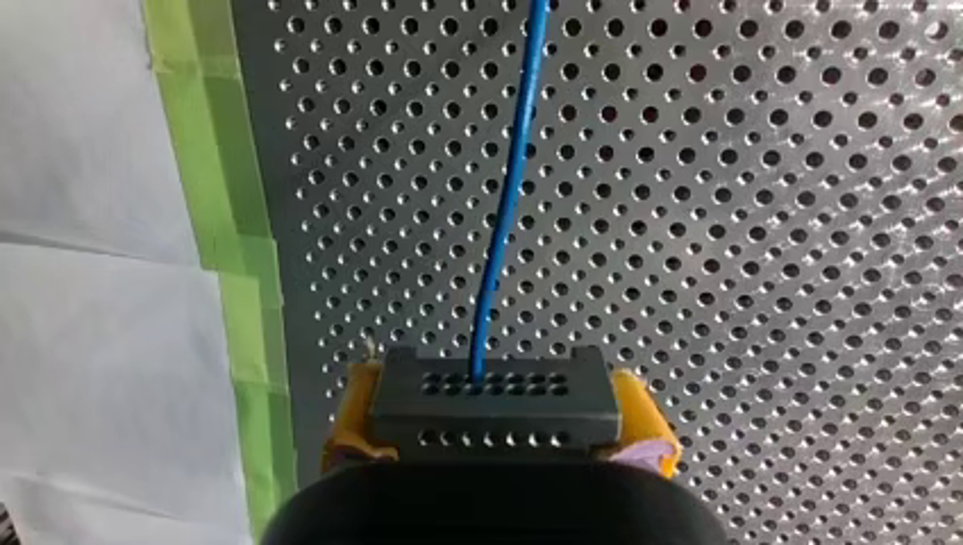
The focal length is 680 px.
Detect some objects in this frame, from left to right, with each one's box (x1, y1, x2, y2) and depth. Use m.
white paper sheet: [0, 0, 198, 263], 0.410 m
white paper sheet: [0, 245, 248, 543], 0.504 m
green masking tape: [145, 0, 295, 538], 0.363 m

